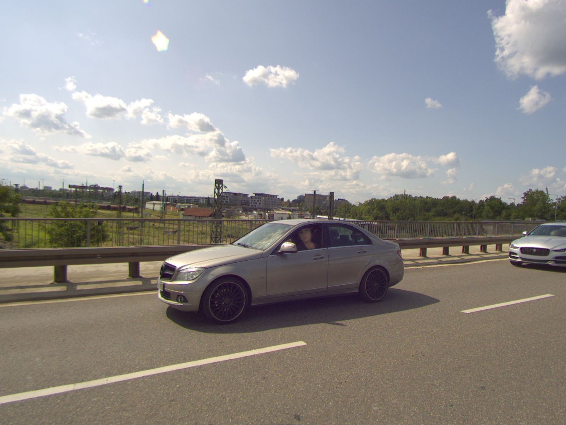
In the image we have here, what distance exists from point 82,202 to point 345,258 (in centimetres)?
2213

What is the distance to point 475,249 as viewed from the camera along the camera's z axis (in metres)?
13.9

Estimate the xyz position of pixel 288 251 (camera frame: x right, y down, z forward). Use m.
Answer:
(0.08, 0.58, 5.33)

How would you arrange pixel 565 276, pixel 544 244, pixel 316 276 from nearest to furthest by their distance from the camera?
1. pixel 316 276
2. pixel 565 276
3. pixel 544 244

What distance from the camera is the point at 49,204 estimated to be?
21362 millimetres

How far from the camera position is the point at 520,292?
6899 millimetres

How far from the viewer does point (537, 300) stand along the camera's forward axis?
6.22 metres

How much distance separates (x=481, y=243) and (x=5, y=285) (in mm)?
15327

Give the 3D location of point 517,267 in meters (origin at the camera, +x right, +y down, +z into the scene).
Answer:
(7.01, 1.57, 10.34)

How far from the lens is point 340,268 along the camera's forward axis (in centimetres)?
579

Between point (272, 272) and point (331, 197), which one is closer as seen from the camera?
point (272, 272)

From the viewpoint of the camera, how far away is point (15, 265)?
628 centimetres

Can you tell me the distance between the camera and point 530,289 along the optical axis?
718 cm

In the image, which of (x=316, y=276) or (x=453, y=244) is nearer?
(x=316, y=276)

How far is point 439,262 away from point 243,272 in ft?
26.7

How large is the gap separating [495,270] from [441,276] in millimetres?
2340

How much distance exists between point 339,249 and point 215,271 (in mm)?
2054

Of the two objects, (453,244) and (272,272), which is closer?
(272,272)

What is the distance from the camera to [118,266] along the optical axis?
8.24 meters

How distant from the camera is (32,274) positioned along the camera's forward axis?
7194 mm

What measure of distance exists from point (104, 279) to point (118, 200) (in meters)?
61.1

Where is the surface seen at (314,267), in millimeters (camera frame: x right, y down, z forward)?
(493, 834, 5486)

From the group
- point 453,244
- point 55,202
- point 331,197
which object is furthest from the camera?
point 331,197
